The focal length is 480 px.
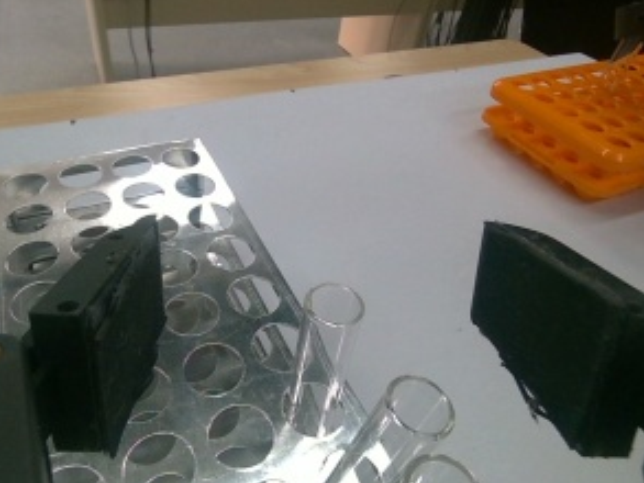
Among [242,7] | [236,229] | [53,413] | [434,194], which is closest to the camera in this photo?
[53,413]

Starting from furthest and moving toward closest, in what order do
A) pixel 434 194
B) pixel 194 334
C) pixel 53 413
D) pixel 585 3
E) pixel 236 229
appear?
pixel 585 3 > pixel 434 194 > pixel 236 229 > pixel 194 334 > pixel 53 413

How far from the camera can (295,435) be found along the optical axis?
0.136m

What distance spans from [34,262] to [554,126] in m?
0.359

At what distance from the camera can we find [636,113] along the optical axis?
397 mm

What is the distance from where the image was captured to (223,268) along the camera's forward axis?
17.8 cm

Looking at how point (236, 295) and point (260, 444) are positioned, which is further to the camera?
point (236, 295)

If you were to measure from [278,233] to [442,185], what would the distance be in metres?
0.141

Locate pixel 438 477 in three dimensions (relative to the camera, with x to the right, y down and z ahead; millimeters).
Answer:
(23, 47, 97)

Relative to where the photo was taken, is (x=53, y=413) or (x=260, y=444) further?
(x=260, y=444)

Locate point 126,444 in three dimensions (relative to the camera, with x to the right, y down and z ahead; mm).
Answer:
(-54, 56, 125)

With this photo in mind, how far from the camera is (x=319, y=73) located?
540 millimetres

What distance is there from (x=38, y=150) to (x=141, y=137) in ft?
0.250

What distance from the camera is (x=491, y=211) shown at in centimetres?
35.6

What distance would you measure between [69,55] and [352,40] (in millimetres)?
1237

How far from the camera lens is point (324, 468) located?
0.131 m

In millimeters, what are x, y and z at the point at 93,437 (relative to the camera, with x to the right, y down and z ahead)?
(-34, 30, 68)

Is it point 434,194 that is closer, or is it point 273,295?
point 273,295

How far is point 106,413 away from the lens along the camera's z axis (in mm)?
69

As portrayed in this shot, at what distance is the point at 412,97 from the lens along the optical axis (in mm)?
478

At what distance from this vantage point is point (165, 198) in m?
0.203

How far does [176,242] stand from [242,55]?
213.8 cm

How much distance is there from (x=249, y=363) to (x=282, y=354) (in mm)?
12
